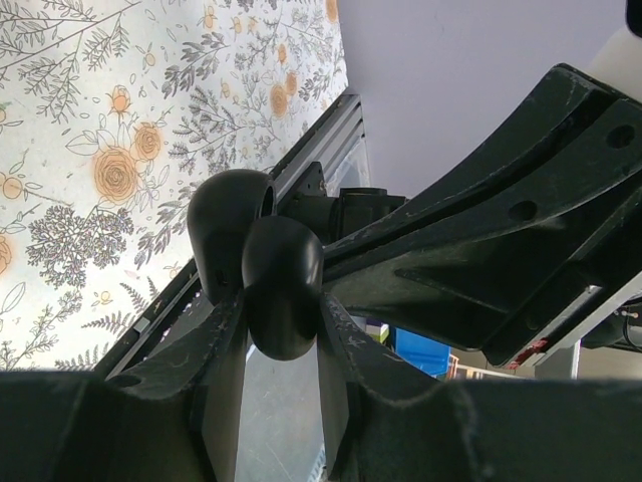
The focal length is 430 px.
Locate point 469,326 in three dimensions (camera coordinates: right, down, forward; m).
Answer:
(0.060, 0.035, 0.181)

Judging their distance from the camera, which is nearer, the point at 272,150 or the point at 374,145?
the point at 272,150

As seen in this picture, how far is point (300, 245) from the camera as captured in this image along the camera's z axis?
116 mm

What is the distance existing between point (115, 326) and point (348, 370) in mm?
294

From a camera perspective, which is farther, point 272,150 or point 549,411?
point 272,150

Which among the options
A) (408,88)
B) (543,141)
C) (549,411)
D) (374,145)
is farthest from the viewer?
(374,145)

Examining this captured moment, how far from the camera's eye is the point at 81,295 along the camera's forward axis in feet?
0.96

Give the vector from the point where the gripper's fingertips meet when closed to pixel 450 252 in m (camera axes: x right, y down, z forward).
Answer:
(0.060, -0.016, 0.010)

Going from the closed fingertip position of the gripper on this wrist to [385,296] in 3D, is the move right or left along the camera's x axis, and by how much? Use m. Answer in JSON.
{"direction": "right", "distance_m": 0.039}

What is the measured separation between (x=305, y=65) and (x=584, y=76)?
0.47 meters

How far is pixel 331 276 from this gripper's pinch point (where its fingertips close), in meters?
0.02

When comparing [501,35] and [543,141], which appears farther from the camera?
[501,35]

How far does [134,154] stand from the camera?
32.6 cm

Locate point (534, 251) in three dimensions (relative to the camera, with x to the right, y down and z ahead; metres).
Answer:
(0.077, 0.004, 0.162)

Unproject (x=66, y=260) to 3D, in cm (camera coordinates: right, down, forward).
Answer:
(-17.3, 1.3, 27.9)

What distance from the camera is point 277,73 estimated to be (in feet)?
1.68

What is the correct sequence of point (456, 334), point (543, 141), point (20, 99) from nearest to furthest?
point (543, 141), point (456, 334), point (20, 99)

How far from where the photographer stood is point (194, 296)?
405 mm

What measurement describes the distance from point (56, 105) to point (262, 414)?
16.68 inches

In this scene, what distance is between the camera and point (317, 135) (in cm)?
62.5

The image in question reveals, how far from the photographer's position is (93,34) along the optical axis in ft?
0.93

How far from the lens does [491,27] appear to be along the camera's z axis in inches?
24.94

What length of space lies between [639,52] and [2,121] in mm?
302

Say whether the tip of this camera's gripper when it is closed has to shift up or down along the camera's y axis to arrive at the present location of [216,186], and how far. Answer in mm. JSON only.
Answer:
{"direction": "up", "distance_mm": 36}

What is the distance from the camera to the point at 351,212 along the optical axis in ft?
1.60

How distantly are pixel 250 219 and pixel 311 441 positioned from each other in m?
0.67

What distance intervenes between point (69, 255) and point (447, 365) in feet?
2.78
